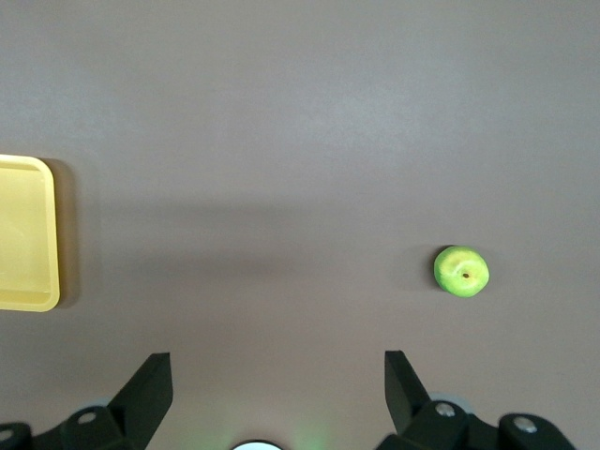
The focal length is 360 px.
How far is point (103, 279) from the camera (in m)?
0.637
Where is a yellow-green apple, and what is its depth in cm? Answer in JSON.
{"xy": [460, 271], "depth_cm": 55.9}
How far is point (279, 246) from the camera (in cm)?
61.9
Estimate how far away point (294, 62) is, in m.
0.561
